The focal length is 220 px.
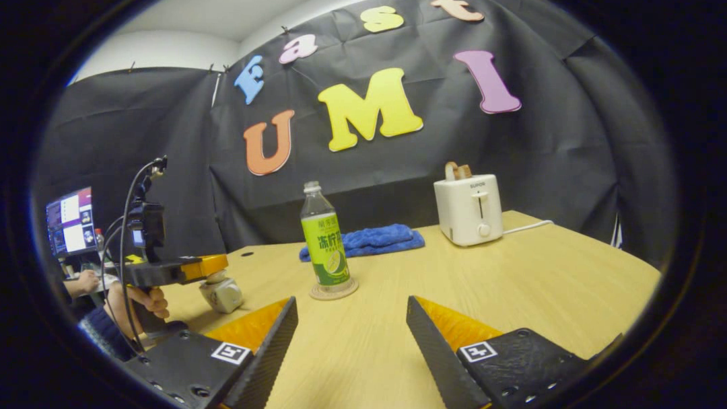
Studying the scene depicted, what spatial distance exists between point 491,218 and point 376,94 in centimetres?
62.4

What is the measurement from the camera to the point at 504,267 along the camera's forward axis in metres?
0.285

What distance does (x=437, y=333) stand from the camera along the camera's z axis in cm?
8.5

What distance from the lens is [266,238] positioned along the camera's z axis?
981mm

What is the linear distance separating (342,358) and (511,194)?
65.7cm

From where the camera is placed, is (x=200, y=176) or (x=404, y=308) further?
(x=200, y=176)

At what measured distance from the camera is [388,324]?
22.7 cm

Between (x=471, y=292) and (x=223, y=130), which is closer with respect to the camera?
(x=471, y=292)

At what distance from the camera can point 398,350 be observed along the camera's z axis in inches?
6.76

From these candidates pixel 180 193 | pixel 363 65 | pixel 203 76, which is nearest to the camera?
pixel 363 65

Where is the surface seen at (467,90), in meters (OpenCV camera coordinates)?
(0.344, -0.421, 0.550)

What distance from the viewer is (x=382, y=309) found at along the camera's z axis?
269 mm

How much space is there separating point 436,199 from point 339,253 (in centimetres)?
38.2

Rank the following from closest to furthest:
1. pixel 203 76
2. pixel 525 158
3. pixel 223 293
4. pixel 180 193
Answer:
pixel 223 293, pixel 525 158, pixel 180 193, pixel 203 76

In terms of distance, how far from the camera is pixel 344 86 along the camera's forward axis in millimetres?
758

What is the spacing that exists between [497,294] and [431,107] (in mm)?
643

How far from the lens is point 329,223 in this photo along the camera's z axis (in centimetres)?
34.9

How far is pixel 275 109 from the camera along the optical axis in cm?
92.2

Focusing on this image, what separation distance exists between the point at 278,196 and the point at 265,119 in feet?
1.565

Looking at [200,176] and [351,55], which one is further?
[200,176]

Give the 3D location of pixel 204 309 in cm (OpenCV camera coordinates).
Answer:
(-31.6, 24.1, 29.4)

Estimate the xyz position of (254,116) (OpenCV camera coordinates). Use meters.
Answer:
(-0.591, -0.553, 0.986)

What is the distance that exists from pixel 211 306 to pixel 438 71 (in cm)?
98.7
